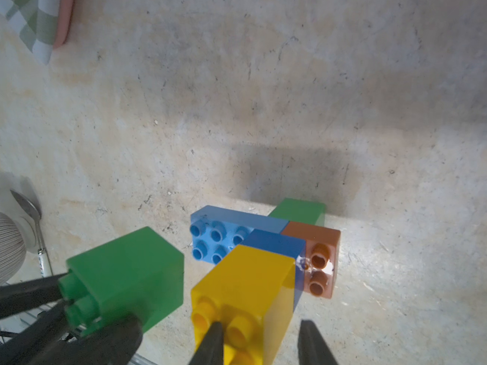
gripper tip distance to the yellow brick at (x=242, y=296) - 14 mm
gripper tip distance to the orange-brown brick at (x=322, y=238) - 57 mm
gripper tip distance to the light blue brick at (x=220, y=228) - 74 mm
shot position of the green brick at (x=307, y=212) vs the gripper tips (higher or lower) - higher
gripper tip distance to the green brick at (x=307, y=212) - 92 mm
